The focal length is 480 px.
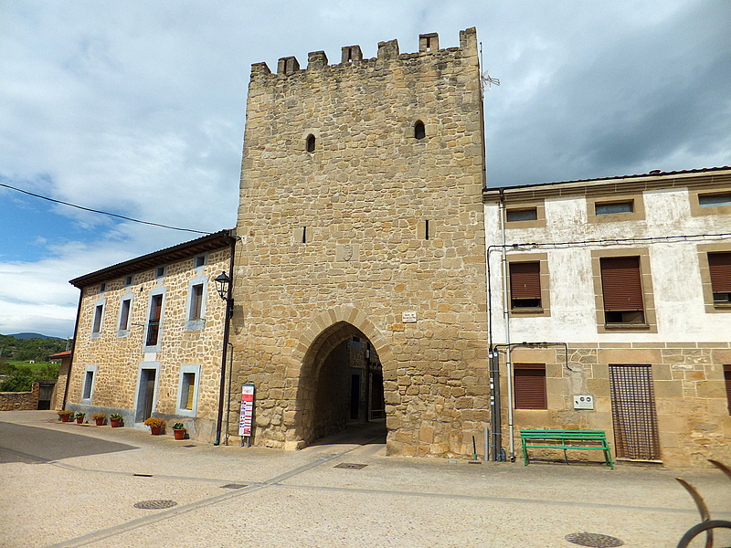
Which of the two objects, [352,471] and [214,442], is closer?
[352,471]

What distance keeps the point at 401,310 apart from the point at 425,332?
0.71 m

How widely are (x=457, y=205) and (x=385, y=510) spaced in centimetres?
686

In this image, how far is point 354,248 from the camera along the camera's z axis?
11172 millimetres

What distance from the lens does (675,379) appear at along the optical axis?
8.80 m

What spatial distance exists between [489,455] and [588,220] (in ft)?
16.8

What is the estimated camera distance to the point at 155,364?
13.9m

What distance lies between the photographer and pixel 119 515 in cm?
532

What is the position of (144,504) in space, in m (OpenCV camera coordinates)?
(-2.68, 2.80, 5.80)

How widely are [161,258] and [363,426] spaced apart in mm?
8386

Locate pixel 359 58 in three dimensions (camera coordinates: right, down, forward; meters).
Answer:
(-0.15, -5.54, 12.27)

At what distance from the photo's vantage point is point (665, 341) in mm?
8961

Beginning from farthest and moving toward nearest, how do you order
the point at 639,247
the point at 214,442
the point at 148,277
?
the point at 148,277 → the point at 214,442 → the point at 639,247

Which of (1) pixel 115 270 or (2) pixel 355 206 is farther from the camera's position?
(1) pixel 115 270

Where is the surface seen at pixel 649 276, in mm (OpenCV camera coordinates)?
(5497, 44, 9242)

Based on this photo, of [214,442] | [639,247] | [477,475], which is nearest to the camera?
[477,475]

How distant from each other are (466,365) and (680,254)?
4.62 metres

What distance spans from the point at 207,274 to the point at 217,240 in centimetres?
112

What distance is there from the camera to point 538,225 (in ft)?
32.9

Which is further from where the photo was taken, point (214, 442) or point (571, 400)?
point (214, 442)

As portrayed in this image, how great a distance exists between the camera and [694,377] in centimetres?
873

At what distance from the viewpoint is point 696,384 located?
28.6 feet

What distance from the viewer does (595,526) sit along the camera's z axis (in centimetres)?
495
